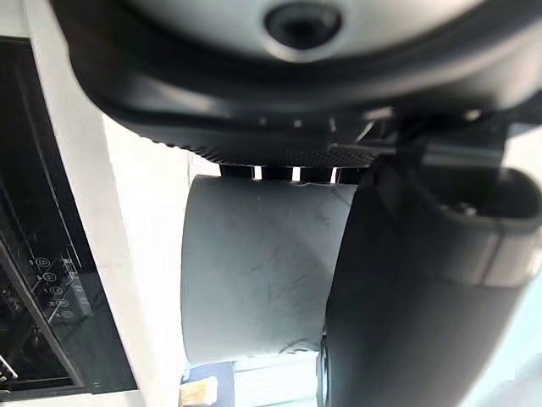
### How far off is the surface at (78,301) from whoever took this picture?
About 334 millimeters

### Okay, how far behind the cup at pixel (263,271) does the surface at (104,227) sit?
About 176 millimeters

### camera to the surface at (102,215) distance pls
About 255 millimeters

